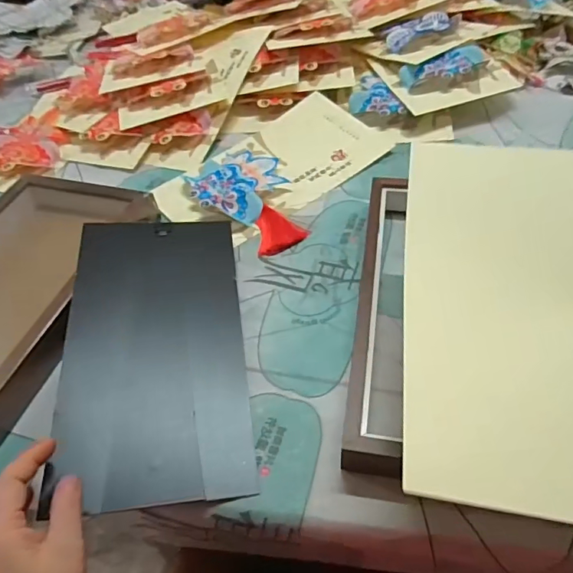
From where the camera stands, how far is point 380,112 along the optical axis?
72.9 centimetres

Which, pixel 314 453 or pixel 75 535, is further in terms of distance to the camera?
pixel 314 453

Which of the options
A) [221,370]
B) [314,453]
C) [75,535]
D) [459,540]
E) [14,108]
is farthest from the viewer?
[14,108]

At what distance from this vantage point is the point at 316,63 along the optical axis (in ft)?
2.585

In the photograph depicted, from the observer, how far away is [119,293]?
19.77 inches

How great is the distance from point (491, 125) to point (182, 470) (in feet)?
2.205

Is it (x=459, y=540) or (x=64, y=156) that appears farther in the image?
(x=64, y=156)

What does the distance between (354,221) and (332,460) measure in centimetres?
30.7

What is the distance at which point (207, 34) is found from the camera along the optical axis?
0.847 m

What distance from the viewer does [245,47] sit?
80.7 cm

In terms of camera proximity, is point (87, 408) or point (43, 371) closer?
point (87, 408)

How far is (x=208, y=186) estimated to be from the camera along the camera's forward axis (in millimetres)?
631

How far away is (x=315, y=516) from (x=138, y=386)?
0.645 ft

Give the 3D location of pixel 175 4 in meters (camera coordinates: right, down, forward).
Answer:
(-0.239, -0.606, 1.010)

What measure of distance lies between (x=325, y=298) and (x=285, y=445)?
171mm

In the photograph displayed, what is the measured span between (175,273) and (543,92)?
661 mm

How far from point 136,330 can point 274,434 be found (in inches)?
6.91

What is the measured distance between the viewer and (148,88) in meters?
0.765

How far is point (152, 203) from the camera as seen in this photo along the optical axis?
610mm

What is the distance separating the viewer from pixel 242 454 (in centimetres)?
41.2

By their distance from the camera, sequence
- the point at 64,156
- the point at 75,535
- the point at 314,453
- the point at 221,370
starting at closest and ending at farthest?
the point at 75,535 < the point at 314,453 < the point at 221,370 < the point at 64,156

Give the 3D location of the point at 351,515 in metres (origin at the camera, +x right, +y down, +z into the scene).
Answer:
(0.052, 0.185, 0.381)

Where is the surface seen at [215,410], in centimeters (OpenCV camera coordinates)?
(-6.6, 11.6, 43.7)
